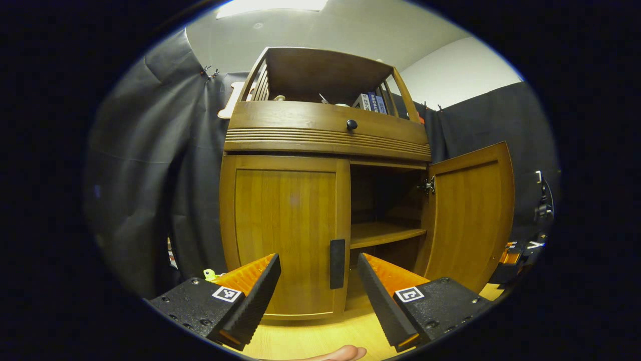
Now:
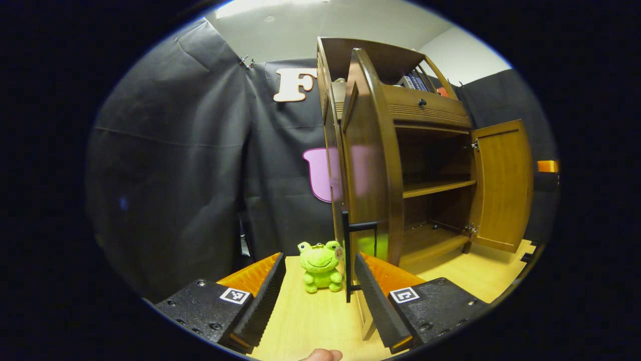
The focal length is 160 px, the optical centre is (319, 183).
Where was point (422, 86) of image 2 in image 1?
[381, 107]
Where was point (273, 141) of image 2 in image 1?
[207, 160]
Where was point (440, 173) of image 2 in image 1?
[386, 213]
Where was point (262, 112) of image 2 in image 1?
[206, 128]
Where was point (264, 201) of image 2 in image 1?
[190, 221]
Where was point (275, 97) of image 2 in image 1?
[219, 113]
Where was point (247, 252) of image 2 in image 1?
[176, 266]
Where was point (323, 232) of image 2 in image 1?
hidden
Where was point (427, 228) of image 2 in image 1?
hidden
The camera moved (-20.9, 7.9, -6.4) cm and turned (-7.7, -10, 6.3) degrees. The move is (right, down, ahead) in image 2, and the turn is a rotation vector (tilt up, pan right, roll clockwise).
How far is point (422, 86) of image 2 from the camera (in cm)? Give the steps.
Same point in image 1: (381, 107)
Lens distortion: too large to triangulate
Depth: about 56.1 cm
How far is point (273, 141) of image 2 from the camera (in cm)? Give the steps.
Same point in image 1: (207, 160)
Lens distortion: too large to triangulate
Depth: about 75.6 cm
